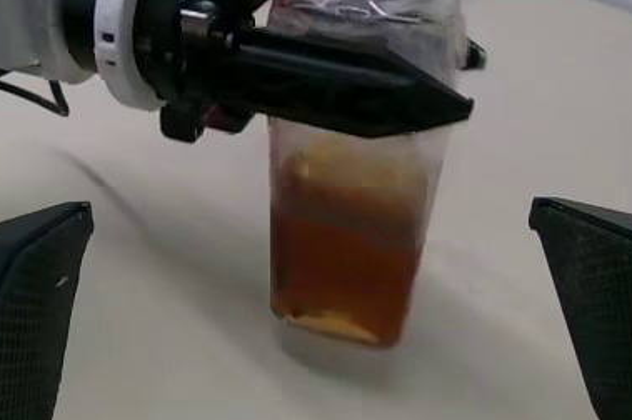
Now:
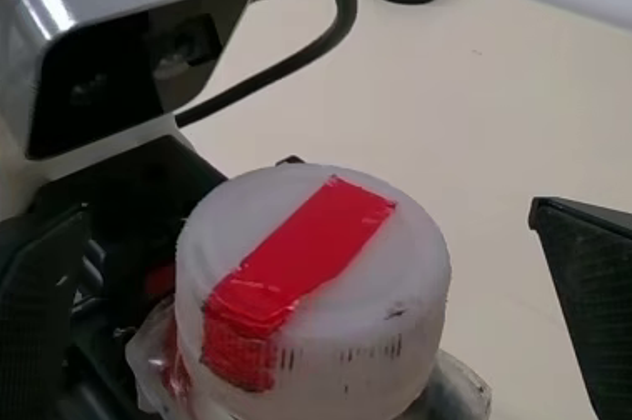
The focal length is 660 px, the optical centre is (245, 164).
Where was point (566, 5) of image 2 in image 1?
[607, 0]
